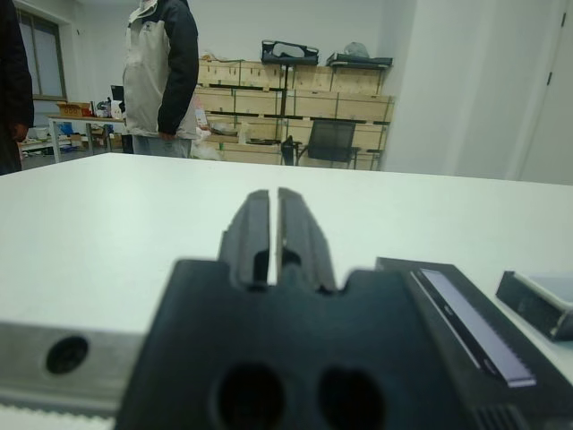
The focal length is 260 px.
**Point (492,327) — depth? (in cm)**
11.0 cm.

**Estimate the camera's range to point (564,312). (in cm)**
12.7 cm.

